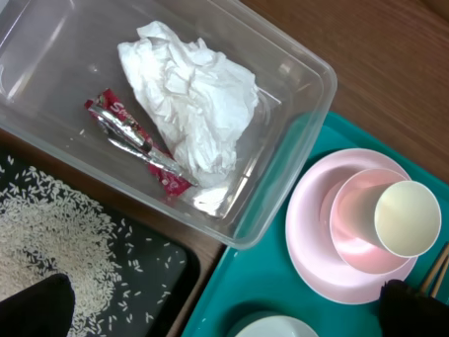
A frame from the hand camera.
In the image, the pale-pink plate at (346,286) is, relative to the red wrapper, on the right.
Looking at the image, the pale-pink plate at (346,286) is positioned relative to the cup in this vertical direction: down.
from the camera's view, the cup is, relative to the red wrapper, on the right.
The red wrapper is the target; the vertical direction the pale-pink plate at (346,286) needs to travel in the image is up.
